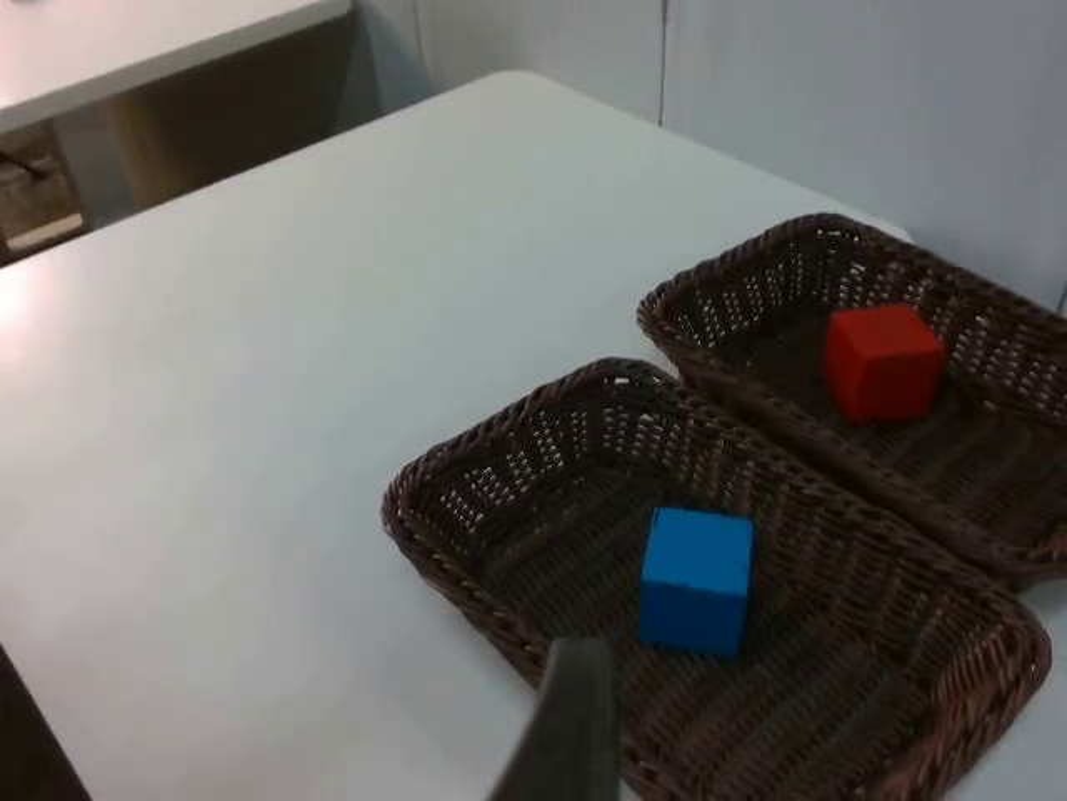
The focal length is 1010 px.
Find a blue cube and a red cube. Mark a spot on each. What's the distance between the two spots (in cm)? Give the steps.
Blue cube: at (694, 579), depth: about 48.3 cm
Red cube: at (882, 359), depth: about 58.8 cm
Gap across the image: about 16.8 cm
Depth gap = 58.8 - 48.3 = 10.5 cm
Distance = sqrt(gap across the image^2 + depth gap^2) = sqrt(16.8^2 + 10.5^2) = 19.8 cm
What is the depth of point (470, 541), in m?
0.567
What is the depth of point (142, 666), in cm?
53.7
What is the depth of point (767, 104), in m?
0.861
